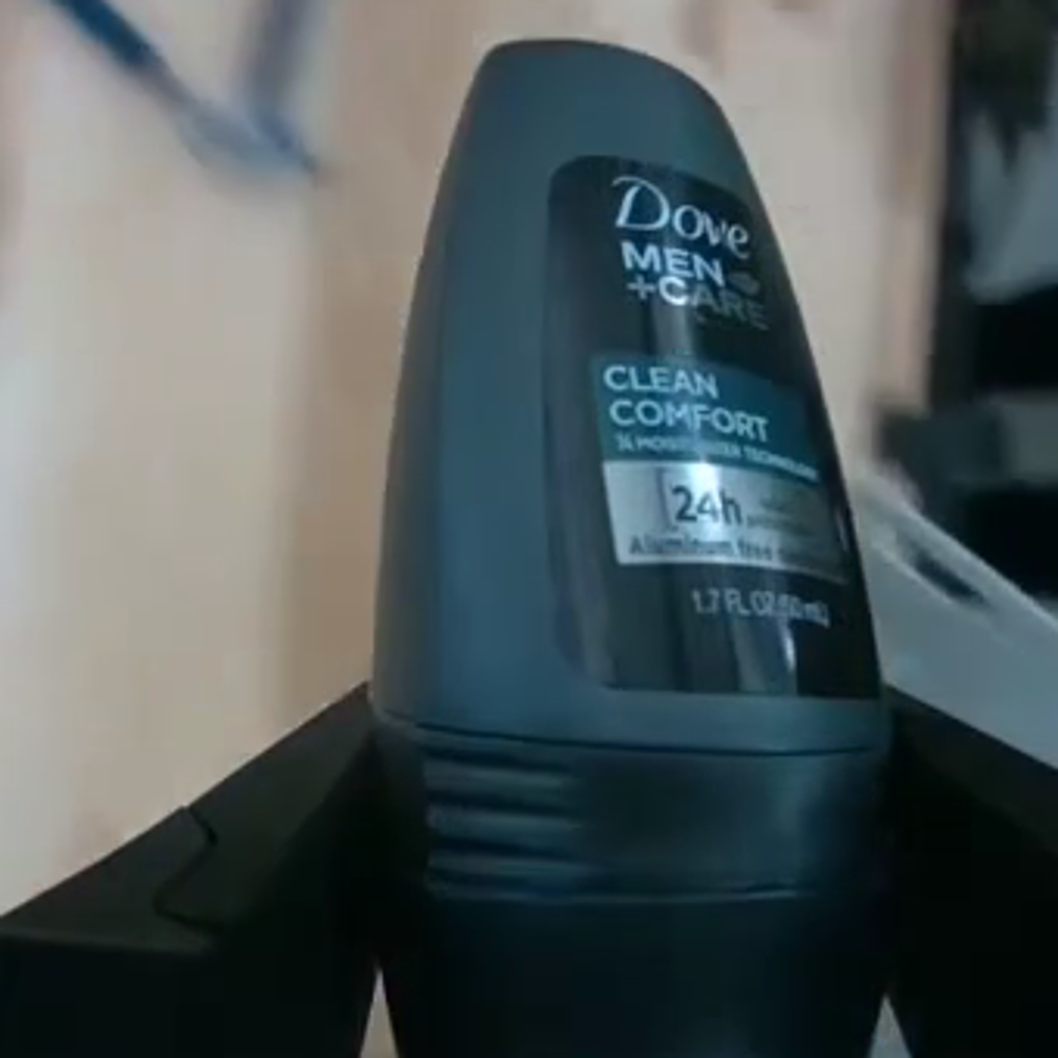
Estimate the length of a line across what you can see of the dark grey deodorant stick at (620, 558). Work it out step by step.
Physical span ≈ 4.0 cm
Endpoints: (384, 558), (857, 558)
Span in the image = 857 - 384 = 473 px
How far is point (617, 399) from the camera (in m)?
0.08
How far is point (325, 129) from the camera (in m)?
0.32
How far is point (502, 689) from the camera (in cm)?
7.4
